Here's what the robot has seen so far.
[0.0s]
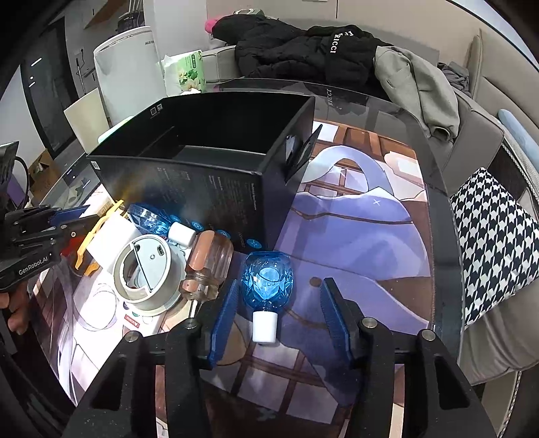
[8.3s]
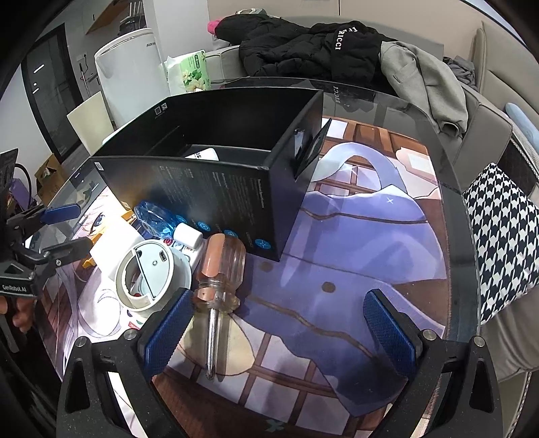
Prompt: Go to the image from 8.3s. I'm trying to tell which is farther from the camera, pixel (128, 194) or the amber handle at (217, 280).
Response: pixel (128, 194)

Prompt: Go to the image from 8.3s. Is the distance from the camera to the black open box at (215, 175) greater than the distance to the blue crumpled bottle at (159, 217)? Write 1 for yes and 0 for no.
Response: 0

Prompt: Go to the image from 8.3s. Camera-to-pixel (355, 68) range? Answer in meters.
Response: Maybe 0.496 m.

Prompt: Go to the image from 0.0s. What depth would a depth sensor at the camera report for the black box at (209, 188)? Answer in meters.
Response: Maybe 0.099 m.

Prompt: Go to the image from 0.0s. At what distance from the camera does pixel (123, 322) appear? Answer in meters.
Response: Close to 0.105 m.

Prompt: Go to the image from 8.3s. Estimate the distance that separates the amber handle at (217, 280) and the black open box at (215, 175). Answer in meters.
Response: 0.054 m

